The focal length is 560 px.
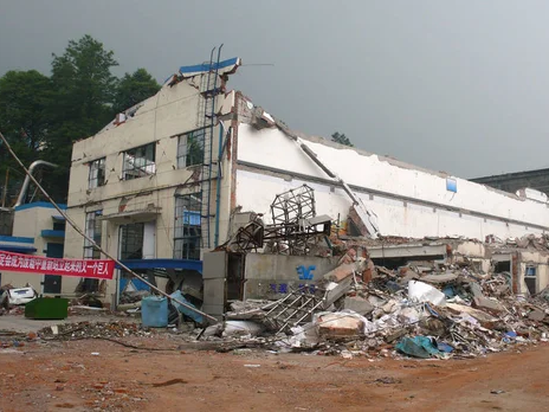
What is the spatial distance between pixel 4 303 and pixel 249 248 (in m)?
12.7

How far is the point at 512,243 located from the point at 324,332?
18.4 m

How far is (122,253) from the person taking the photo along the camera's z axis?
25.8 meters

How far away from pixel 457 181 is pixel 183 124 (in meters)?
17.6

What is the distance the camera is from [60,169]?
39802 millimetres

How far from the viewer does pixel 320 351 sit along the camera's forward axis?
1136 cm

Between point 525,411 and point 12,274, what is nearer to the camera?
point 525,411

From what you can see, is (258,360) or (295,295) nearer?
(258,360)

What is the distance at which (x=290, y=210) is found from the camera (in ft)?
70.7

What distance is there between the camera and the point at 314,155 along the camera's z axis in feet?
78.9

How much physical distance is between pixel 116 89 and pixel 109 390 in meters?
40.1

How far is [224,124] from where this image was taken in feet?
71.2

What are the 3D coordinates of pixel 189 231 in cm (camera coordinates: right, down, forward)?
(-336, 101, 2265)

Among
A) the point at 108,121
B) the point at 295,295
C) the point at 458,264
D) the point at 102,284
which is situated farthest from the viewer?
the point at 108,121

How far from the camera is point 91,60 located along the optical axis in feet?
143

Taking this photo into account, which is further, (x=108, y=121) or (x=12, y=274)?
(x=108, y=121)

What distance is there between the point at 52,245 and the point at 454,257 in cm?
2204

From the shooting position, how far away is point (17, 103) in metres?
43.1

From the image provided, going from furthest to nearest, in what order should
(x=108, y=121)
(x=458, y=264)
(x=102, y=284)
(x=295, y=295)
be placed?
(x=108, y=121), (x=102, y=284), (x=458, y=264), (x=295, y=295)

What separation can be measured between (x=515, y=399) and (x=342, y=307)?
7.48 meters

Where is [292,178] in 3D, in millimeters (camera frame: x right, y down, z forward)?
(766, -1155, 23367)

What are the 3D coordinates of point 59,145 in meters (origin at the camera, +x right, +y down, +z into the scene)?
(-15.43, -4.39, 41.40)

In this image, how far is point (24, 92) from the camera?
4279cm
